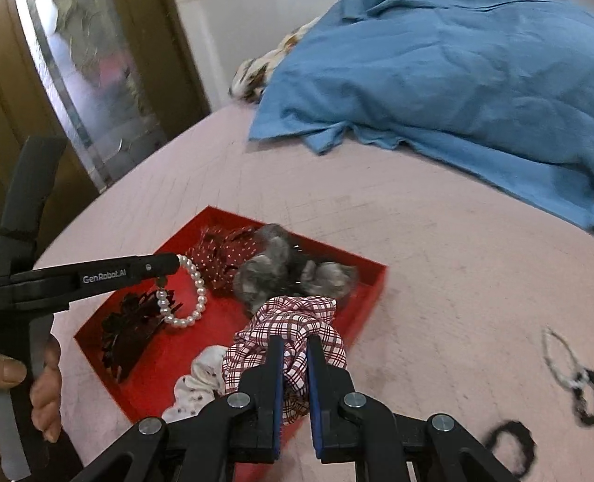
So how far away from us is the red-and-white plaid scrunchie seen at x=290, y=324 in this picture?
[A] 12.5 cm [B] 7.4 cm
[A] 12.5 cm
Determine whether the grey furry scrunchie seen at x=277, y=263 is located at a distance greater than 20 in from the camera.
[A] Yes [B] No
[B] No
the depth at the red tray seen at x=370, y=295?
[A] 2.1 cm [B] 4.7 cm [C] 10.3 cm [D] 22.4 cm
[D] 22.4 cm
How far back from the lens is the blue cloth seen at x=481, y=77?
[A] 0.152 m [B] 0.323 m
[B] 0.323 m
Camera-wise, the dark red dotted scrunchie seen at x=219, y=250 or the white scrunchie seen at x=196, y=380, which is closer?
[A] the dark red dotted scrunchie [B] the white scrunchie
[B] the white scrunchie
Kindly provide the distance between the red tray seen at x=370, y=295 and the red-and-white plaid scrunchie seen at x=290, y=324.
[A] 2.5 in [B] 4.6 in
[B] 4.6 in
